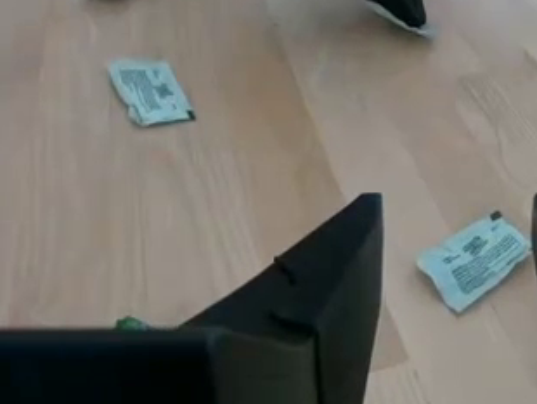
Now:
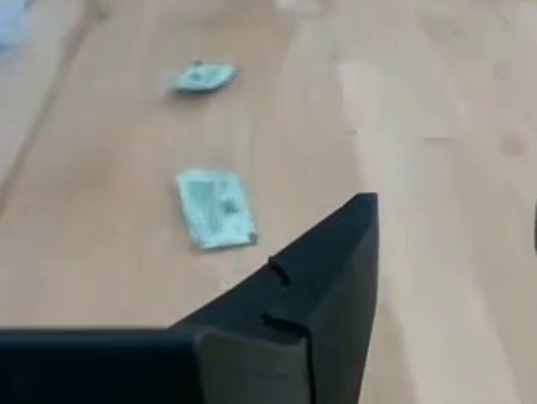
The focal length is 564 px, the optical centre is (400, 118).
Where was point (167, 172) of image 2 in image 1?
[95, 64]
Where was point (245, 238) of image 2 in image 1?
[183, 114]
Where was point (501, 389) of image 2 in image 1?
[432, 218]
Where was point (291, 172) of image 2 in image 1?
[221, 61]
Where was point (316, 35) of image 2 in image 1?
out of view
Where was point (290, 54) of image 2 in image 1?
out of view
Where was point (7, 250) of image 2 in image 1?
out of view
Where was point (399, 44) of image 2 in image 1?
out of view
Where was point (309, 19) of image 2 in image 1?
out of view
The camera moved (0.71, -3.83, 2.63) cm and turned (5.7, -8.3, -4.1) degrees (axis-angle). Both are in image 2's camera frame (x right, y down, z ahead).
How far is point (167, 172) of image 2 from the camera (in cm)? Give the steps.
Match in image 1: (95, 64)
Lens distortion: small
Corrected for the turn = (95, 64) rotated by (-5.7, 8.3, 4.1) degrees = (197, 105)
Shift in y = 105 - 172 = -67 px
Pixels from centre = 105 - 118 = -13 px
Depth = (focal length * move down - pixels from centre * move ahead) / shift = (564 * (-3.83) - (-13) * 2.63) / (-67) = (-2160.12 - (-34.19)) / (-67) = -2125.93 / (-67) = 31.7 cm
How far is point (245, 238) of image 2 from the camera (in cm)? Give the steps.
Match in image 1: (183, 114)
Lens distortion: small
Corrected for the turn = (183, 114) rotated by (-5.7, 8.3, 4.1) degrees = (271, 157)
Shift in y = 157 - 238 = -81 px
Pixels from centre = 157 - 118 = 39 px
Depth = (focal length * move down - pixels from centre * move ahead) / shift = (564 * (-3.83) - 39 * 2.63) / (-81) = (-2160.12 - 102.57) / (-81) = -2262.69 / (-81) = 27.9 cm
